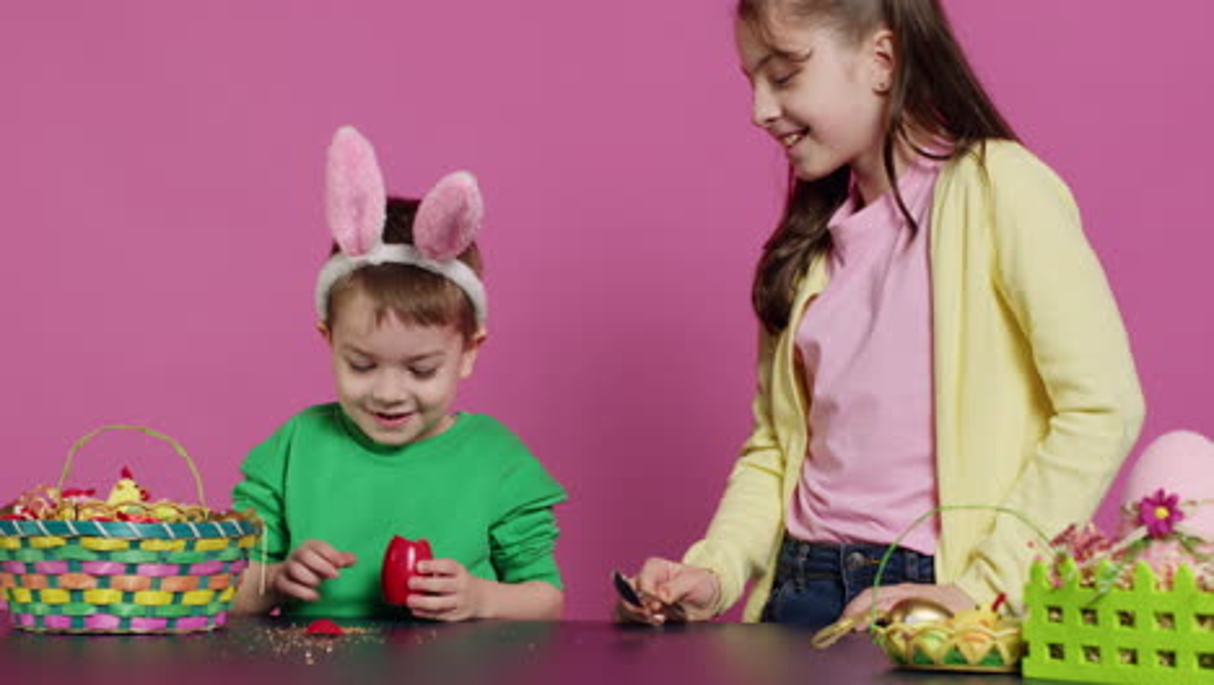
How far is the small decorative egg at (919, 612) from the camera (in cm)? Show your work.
Edge pixels: (887, 619), (947, 609)
Real size ≈ 4.6 cm
Size in pixels = √((947 - 887)² + (619 - 609)²) = 61 px
Focal length ≈ 1930 px
Depth = focal length × real size / size in pixels = 1930 × 4.6 / 61 = 145.5 cm
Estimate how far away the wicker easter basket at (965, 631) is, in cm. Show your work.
Edge pixels: (847, 624), (1021, 624)
Real size ≈ 12.6 cm
Size in pixels = 1021 - 847 = 174 px
Depth = focal length × real size / size in pixels = 1930 × 12.6 / 174 = 139.8 cm
